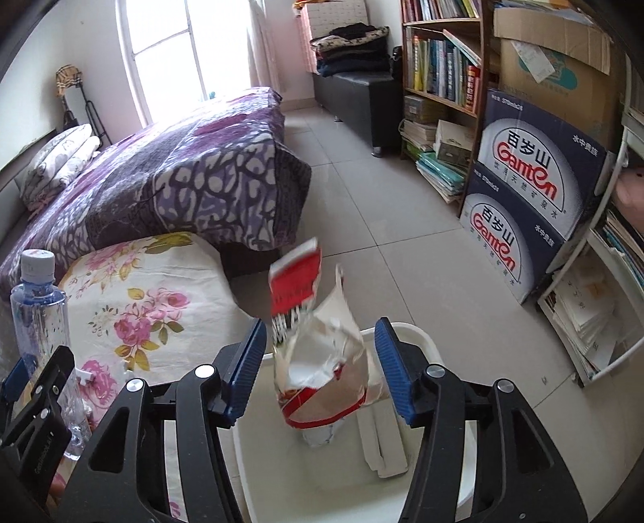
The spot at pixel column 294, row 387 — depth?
118 mm

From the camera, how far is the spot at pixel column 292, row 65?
1762 mm

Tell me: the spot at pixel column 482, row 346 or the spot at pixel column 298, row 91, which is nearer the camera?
the spot at pixel column 482, row 346

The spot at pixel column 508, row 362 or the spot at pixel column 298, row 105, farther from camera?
the spot at pixel column 298, row 105

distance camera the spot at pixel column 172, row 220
471 mm

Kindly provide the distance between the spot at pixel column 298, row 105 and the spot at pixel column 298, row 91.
155 mm

